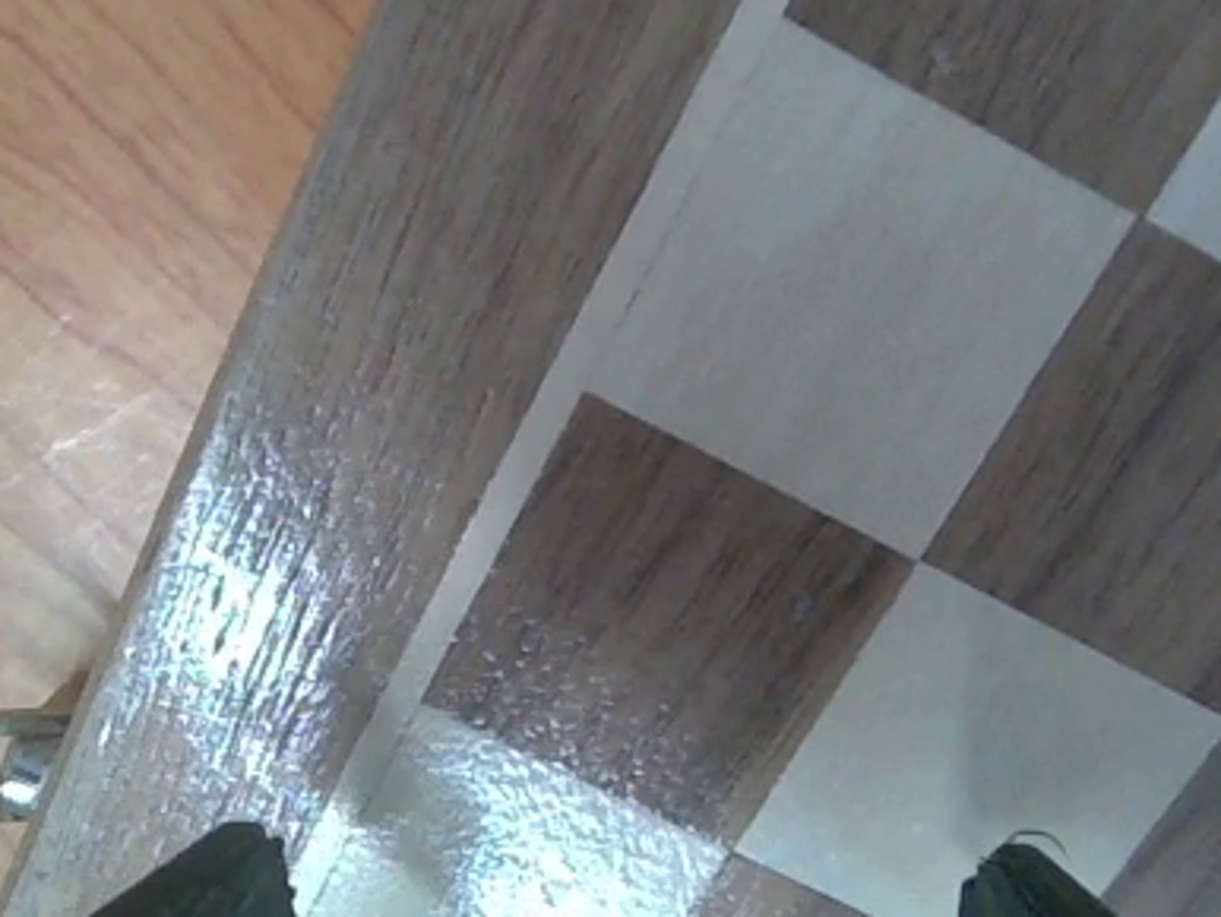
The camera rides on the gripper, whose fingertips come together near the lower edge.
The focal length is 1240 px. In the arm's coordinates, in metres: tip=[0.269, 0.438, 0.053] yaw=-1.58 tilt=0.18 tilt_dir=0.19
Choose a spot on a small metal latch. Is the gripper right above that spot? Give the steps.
Small metal latch: pixel (33, 735)
Where the gripper would land: (641, 823)
Offset right in the image ≈ -0.060 m
Offset up in the image ≈ 0.000 m
Image right, in the arm's axes = (cos(yaw), sin(yaw)) = (cos(-1.58), sin(-1.58)) = (-0.009, -1.000)
Image up, in the arm's axes = (-sin(yaw), cos(yaw)) = (1.000, -0.009)
Move = offset right * image right + offset up * image up = -0.060 * (-0.009, -1.000) + 0.000 * (1.000, -0.009) = (0.001, 0.060) m
New position = tip + move = (0.269, 0.438) + (0.001, 0.060) = (0.270, 0.498) m
Length of the move = sqrt(0.001^2 + 0.060^2) = 0.060 m
Lined up (within 0.02 m)? 0.060 >= 0.02, so no
